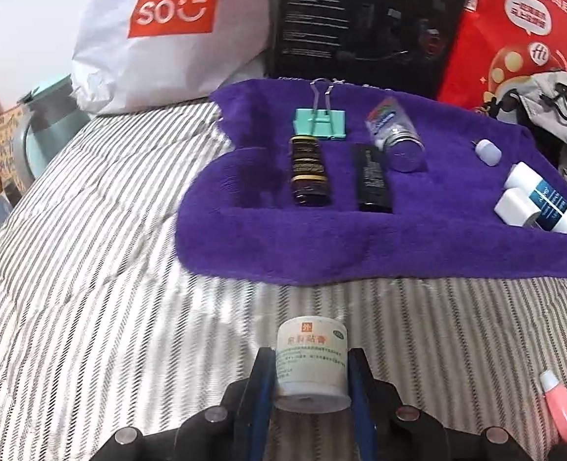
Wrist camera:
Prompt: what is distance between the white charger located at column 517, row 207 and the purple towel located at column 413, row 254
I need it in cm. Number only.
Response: 12.2

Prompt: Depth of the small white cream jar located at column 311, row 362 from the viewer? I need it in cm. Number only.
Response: 9.3

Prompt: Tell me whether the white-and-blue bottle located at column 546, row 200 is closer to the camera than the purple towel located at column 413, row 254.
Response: No.

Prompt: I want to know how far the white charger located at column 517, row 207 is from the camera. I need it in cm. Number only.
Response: 17.7

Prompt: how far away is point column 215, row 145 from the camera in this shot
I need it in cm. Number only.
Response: 24.9

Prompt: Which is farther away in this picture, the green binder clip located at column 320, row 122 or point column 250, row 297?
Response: green binder clip located at column 320, row 122

